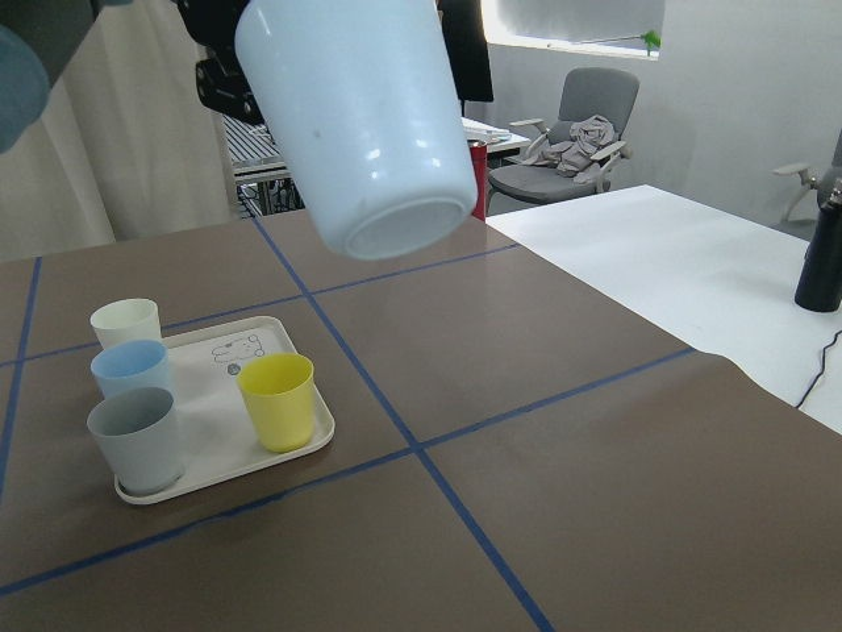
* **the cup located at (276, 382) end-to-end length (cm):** 10.1
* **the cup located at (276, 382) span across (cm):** 6.7
